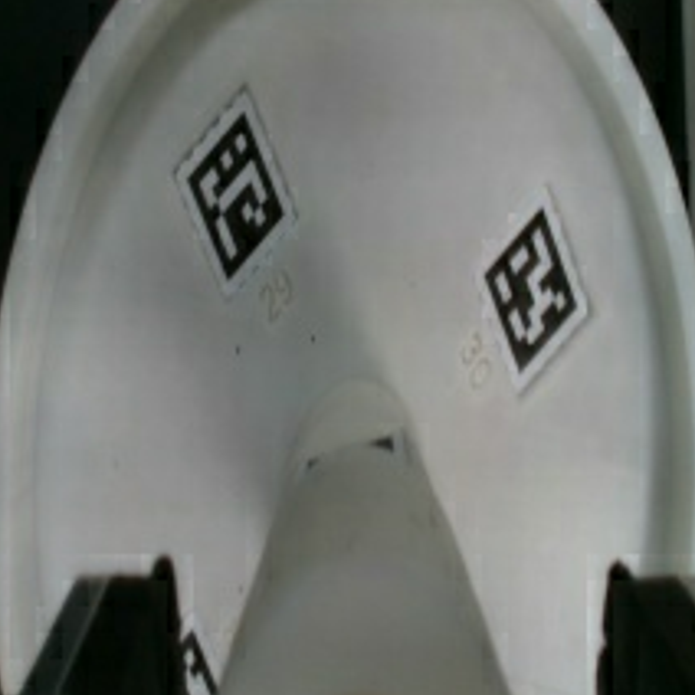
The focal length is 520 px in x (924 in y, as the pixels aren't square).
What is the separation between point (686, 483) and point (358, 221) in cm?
10.4

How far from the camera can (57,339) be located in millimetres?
150

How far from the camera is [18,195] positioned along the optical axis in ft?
0.498

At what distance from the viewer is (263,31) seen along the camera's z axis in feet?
0.484

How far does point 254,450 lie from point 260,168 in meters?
0.047

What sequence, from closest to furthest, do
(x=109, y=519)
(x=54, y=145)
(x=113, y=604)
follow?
1. (x=113, y=604)
2. (x=54, y=145)
3. (x=109, y=519)

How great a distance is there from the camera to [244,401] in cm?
15.5

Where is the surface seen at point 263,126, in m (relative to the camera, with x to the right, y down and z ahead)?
(-0.024, -0.036, 0.149)

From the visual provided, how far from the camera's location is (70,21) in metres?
0.149

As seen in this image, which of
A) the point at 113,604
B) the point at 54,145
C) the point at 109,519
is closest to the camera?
the point at 113,604

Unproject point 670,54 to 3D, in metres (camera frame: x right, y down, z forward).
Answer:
(0.095, -0.049, 0.151)

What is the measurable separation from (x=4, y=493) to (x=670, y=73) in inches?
7.86

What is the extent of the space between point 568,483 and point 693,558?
0.115 feet

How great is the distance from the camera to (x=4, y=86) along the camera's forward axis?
15.0 centimetres

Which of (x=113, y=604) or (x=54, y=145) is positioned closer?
(x=113, y=604)

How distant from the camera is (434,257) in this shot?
0.153 meters

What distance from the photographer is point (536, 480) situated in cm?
15.7

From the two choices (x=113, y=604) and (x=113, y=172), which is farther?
(x=113, y=172)

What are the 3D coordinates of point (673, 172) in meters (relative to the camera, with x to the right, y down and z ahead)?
(0.088, -0.027, 0.139)

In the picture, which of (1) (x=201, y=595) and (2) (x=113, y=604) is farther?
(1) (x=201, y=595)

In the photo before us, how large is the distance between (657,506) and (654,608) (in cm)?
9.8

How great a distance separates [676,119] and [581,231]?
34mm

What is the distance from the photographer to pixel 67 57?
0.491 ft
